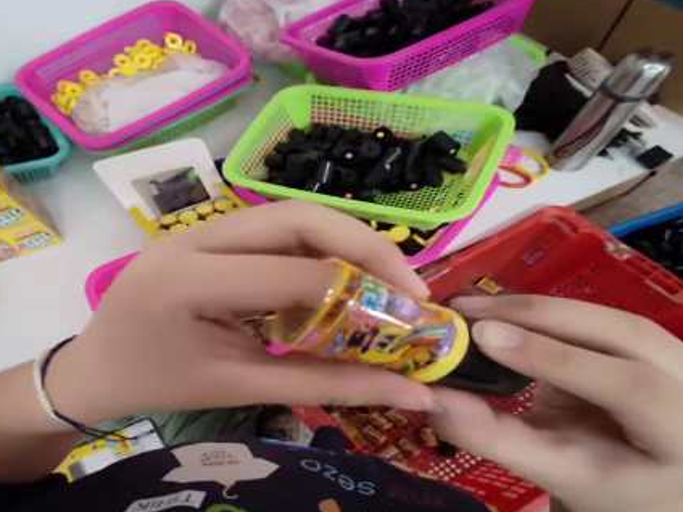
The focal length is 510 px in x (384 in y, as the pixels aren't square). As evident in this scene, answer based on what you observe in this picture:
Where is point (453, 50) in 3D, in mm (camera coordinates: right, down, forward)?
(151, -386, 825)

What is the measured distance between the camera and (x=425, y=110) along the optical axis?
2.720 feet

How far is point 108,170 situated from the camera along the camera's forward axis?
697 millimetres

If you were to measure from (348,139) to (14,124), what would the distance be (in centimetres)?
59.1

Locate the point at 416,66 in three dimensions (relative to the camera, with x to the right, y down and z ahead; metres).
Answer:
(0.096, -0.351, 0.800)

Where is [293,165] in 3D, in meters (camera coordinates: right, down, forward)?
(-0.075, -0.167, 0.744)

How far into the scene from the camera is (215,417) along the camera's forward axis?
3.742 ft

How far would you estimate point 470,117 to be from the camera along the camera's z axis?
2.702ft

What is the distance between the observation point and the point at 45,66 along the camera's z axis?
869 millimetres

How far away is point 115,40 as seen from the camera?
0.92 meters

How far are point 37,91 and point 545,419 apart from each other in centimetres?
99.4

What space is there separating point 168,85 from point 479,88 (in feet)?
1.66

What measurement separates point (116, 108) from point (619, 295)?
0.91 meters

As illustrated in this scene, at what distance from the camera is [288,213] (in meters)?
0.15

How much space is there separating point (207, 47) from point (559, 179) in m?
0.67

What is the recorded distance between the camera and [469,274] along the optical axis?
108.3 centimetres

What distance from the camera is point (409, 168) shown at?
2.567ft
